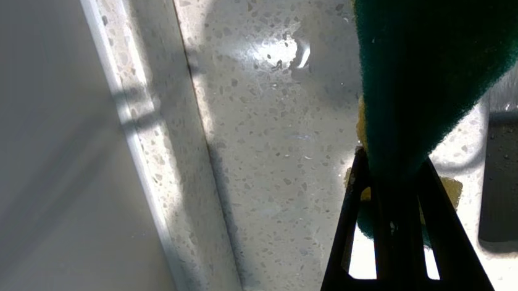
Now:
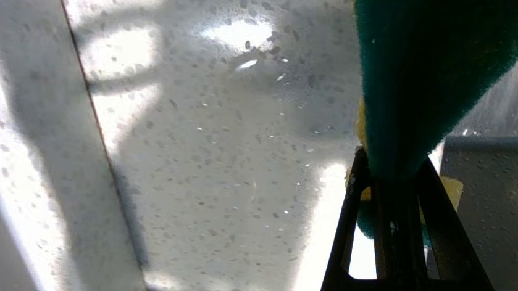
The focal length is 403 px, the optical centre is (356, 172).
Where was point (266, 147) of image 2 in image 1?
[333, 96]
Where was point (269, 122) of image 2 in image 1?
[335, 73]
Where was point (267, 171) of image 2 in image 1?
[334, 120]
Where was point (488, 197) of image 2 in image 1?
out of view
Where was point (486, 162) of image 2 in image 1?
out of view
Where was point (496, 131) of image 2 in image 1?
out of view
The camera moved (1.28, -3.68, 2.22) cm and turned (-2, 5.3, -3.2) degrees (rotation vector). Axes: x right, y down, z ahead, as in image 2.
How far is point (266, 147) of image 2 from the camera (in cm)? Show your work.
Match in image 1: (333, 96)
Lens distortion: small
Without the rotation = (333, 96) rotated by (2, -5.3, 3.2) degrees = (300, 78)
Disparity in y = 78 - 147 = -69 px
Pixels from centre = 78 - 172 = -94 px
Depth = (focal length * move down - pixels from centre * move ahead) / disparity = (403 * (-3.68) - (-94) * 2.22) / (-69) = (-1483.04 - (-208.68)) / (-69) = -1274.36 / (-69) = 18.5 cm
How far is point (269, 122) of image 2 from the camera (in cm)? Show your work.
Match in image 1: (335, 73)
Lens distortion: small
Without the rotation = (335, 73) rotated by (2, -5.3, 3.2) degrees = (303, 55)
Disparity in y = 55 - 122 = -67 px
Pixels from centre = 55 - 172 = -117 px
Depth = (focal length * move down - pixels from centre * move ahead) / disparity = (403 * (-3.68) - (-117) * 2.22) / (-67) = (-1483.04 - (-259.74)) / (-67) = -1223.3 / (-67) = 18.3 cm
